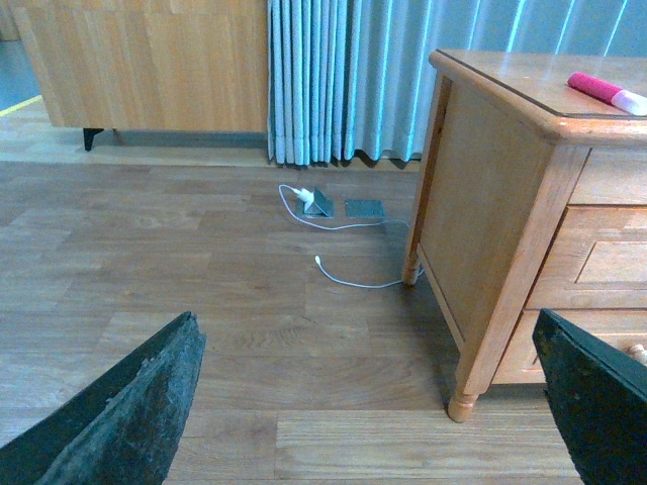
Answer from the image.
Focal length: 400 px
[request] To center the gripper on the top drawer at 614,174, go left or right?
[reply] right
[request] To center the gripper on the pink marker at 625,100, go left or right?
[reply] right
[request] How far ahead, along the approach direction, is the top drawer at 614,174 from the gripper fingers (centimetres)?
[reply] 31.6 centimetres
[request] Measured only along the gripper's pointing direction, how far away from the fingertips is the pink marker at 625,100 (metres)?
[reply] 0.329 metres
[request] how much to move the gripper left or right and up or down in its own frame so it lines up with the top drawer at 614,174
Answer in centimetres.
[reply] 29.1 centimetres right / 7.0 centimetres down
